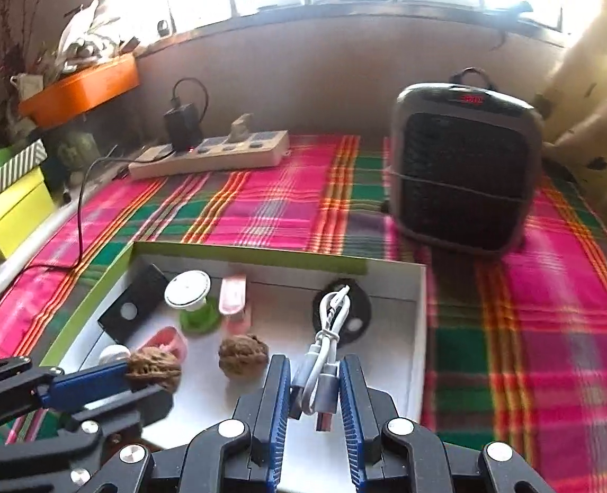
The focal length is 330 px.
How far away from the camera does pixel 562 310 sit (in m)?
0.194

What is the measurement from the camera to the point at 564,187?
34.1 cm

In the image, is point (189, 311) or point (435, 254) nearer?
point (189, 311)

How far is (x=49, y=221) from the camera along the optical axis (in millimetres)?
439

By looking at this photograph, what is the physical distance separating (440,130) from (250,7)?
481 millimetres

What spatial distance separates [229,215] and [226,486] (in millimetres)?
296

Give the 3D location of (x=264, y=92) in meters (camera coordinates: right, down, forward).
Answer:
(-0.070, -0.275, 0.533)

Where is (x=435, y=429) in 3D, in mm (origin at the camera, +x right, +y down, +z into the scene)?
(73, 99, 147)

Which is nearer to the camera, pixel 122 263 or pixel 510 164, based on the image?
pixel 510 164

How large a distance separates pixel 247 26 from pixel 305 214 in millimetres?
399

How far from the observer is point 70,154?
518 millimetres

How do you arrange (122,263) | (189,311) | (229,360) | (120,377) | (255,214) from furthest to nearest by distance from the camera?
(255,214) > (122,263) > (189,311) > (229,360) > (120,377)

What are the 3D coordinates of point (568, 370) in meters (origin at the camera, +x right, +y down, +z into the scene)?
(0.180, 0.078, 0.155)

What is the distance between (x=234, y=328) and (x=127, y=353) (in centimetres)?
7.8

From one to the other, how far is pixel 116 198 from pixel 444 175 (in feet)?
1.458

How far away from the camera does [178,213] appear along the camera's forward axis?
0.360m

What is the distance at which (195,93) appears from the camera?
56.4cm

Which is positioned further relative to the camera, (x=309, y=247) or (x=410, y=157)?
(x=309, y=247)

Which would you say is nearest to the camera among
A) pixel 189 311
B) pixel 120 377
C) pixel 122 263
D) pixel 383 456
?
pixel 383 456

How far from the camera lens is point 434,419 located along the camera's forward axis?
0.153 meters

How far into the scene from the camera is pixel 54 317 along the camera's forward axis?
0.253 metres

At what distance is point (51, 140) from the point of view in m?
0.509

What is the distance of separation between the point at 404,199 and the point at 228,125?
1.488 feet
